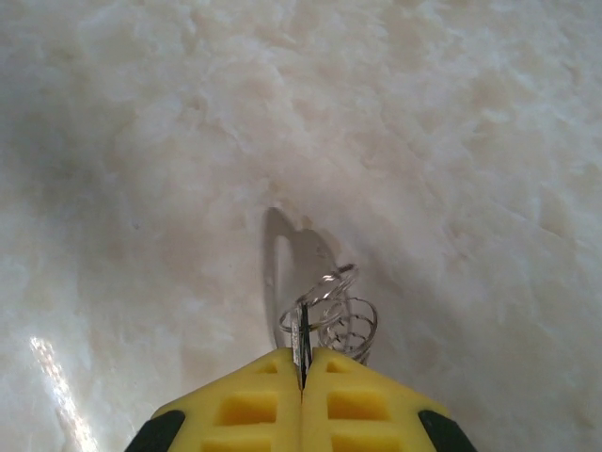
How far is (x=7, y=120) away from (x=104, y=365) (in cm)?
19.9

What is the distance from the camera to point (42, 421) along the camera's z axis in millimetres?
214

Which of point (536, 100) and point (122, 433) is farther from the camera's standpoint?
point (536, 100)

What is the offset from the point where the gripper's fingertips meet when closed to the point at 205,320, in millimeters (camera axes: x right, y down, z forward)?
(-64, 24, 150)

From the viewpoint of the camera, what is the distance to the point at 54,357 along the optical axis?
226 millimetres

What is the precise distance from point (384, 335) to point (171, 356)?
0.14m

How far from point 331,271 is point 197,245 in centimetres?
9.6

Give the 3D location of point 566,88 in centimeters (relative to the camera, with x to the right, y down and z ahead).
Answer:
(25.2, -13.3, 34.7)

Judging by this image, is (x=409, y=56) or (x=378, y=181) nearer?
(x=378, y=181)

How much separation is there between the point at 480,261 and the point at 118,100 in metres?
0.31

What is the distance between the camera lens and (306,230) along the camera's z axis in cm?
27.1

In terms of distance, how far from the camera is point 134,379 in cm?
22.7

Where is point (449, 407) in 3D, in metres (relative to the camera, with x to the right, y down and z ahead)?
(0.097, 0.117, 0.242)

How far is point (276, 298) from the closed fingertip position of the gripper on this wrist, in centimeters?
16.1

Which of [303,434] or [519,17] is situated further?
[519,17]

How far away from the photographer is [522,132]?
0.32m

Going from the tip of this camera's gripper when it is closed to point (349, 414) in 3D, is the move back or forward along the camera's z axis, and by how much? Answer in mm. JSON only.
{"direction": "back", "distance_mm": 21}

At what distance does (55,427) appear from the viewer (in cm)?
21.4

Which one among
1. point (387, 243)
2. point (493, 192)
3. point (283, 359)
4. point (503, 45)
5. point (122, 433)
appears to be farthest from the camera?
point (503, 45)

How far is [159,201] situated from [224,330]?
10.4 cm

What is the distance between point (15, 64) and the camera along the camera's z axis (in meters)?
0.29

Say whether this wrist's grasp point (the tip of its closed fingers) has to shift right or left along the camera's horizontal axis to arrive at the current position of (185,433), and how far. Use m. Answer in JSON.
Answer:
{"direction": "left", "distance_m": 0.019}

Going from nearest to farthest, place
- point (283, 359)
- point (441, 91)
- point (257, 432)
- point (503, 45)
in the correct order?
1. point (257, 432)
2. point (283, 359)
3. point (441, 91)
4. point (503, 45)

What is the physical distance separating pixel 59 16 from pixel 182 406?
1.224 ft

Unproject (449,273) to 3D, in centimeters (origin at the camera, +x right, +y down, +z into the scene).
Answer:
(10.9, 3.2, 27.2)

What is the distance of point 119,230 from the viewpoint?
25.6 cm

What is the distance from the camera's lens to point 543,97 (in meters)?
0.34
